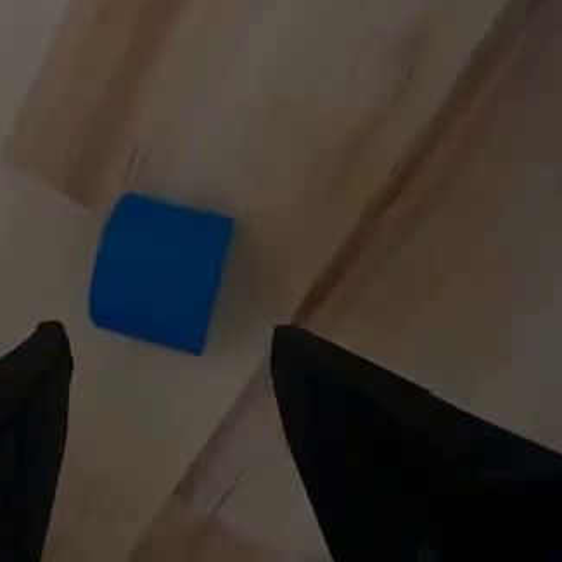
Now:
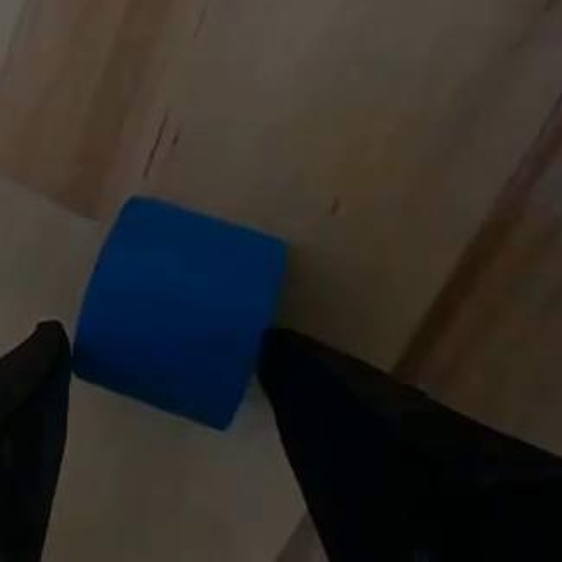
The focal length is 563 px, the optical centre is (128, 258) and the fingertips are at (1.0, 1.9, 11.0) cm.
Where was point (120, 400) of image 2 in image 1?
[120, 339]
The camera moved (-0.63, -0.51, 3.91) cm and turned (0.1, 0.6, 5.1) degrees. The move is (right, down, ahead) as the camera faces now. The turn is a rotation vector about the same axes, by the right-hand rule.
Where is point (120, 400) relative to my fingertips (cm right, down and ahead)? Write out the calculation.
In image 1: (120, 339)
Lens distortion: small
Without the rotation = (120, 339) rotated by (-0.1, -0.6, -5.1) degrees = (121, 341)
Disparity in y = 341 - 400 = -59 px
Pixels from centre = 341 - 258 = 83 px
Depth = (focal length * move down - pixels from centre * move ahead) / disparity = (563 * (-0.51) - 83 * 3.91) / (-59) = (-287.13 - 324.53) / (-59) = -611.66 / (-59) = 10.4 cm
Right of the camera = (x - centre x) * depth / focal length = (120 - 128) * 10.4 / 563 = -0.1 cm
Down from the camera = (y - centre y) * depth / focal length = (400 - 258) * 10.4 / 563 = 2.6 cm
From the fingertips = (right, down, depth) - fingertips = (-0.1, 2.6, 10.4) - (1.0, 1.9, 11.0) = (-1.1, 0.7, -0.6) cm
Between the fingers? yes
